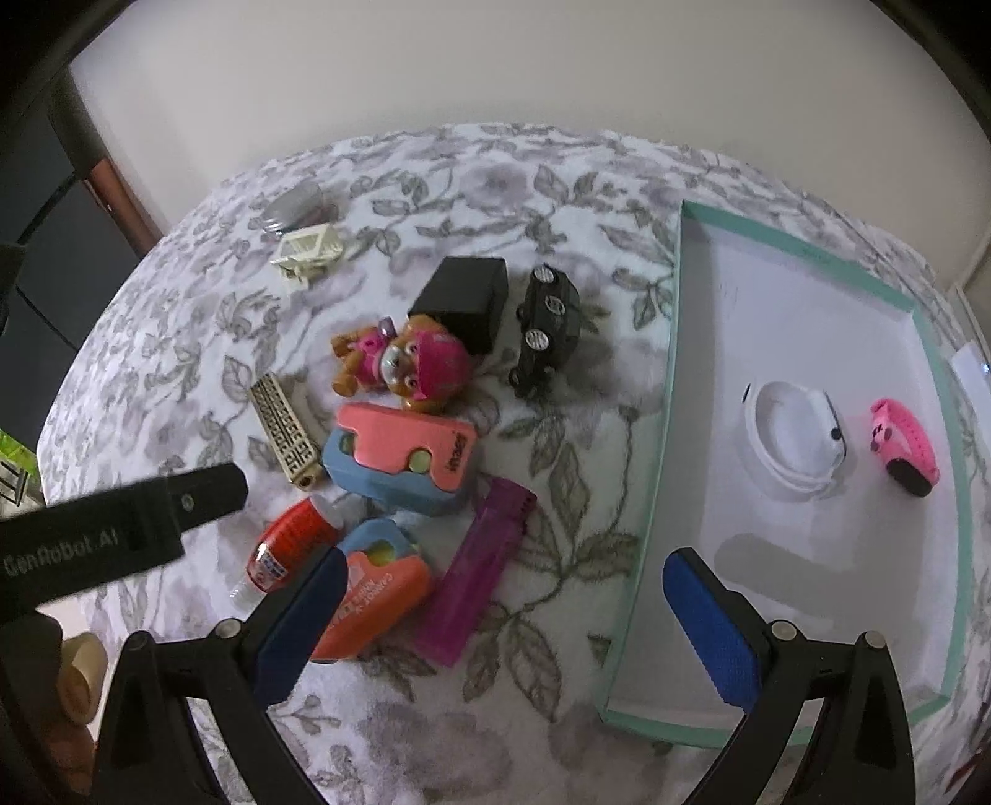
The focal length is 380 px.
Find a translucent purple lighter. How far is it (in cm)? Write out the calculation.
Position in the image: (477, 576)
Edges: (453, 561), (497, 584)
Span in pixels = sqrt((497 - 453)^2 + (584 - 561)^2) = 50 px
Real span ≈ 1.9 cm
Distance = focal length * real span / span in pixels = 380 * 1.9 / 50 = 14.4 cm
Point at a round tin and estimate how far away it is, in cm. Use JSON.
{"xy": [295, 205], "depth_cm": 27.0}
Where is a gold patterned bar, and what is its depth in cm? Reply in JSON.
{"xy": [285, 428], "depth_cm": 17.4}
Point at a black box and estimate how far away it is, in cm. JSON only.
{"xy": [465, 304], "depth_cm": 17.5}
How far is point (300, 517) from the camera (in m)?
0.145
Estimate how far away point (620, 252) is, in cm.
22.1
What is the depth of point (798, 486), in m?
0.124
